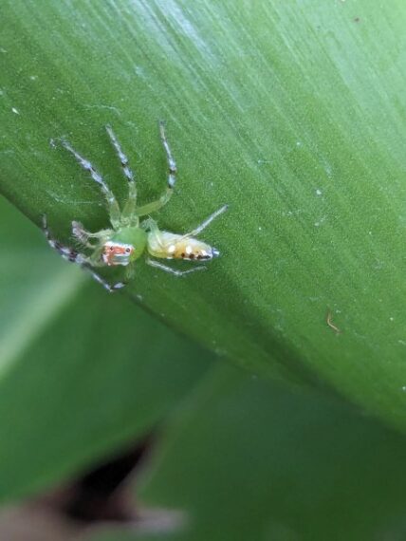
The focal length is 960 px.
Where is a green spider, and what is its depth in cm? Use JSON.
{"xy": [133, 229], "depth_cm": 8.8}
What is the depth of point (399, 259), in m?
0.080
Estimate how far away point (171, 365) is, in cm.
11.2
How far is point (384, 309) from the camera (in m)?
0.083
